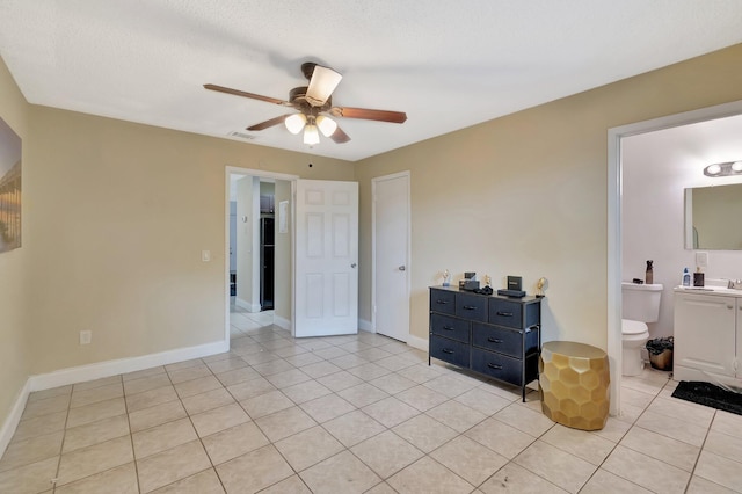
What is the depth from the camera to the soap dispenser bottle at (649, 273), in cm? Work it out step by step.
Edge pixels: (649, 259), (649, 284)
Actual span parallel to the image plane: about 25.9 cm
Span in the image = 284 - 259 = 25 px
Focal length: about 330 px
Distance = focal length * actual span / span in the image = 330 * 25.9 / 25 = 341.9 cm
